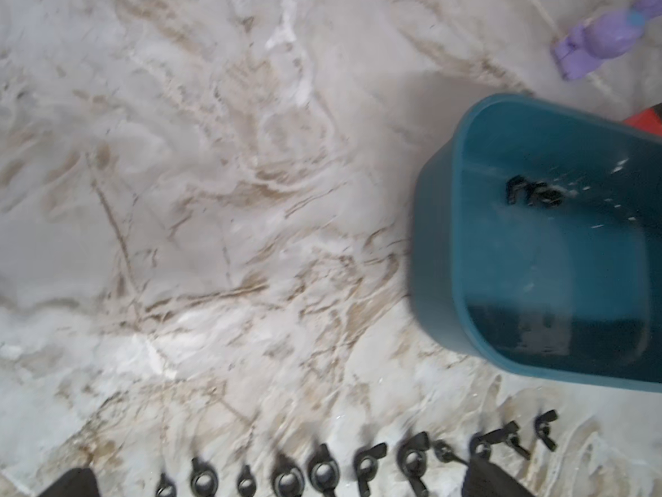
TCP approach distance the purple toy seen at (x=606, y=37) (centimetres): 28.2
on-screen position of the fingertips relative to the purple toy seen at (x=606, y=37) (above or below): below
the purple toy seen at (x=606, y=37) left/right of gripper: right
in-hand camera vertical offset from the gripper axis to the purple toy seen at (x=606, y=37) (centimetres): 10.6 up
